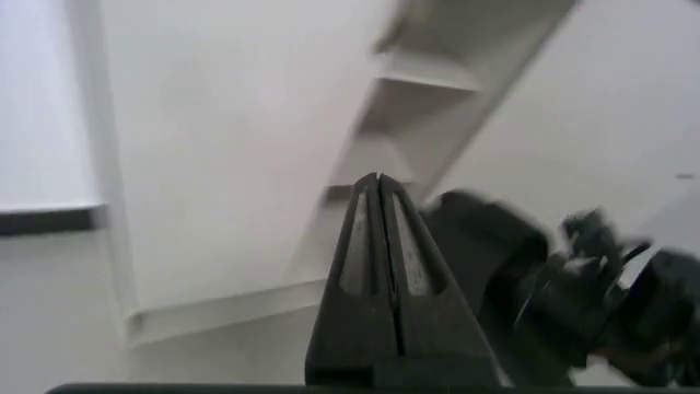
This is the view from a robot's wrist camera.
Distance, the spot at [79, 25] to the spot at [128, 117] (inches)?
around 2.0 inches
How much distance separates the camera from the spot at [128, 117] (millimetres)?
around 207 millimetres
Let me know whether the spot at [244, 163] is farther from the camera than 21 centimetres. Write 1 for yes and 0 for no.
1
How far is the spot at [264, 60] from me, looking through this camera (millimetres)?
around 228 millimetres
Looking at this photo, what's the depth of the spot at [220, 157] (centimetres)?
around 25.6 centimetres
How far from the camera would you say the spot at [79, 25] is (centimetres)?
around 17.1 centimetres
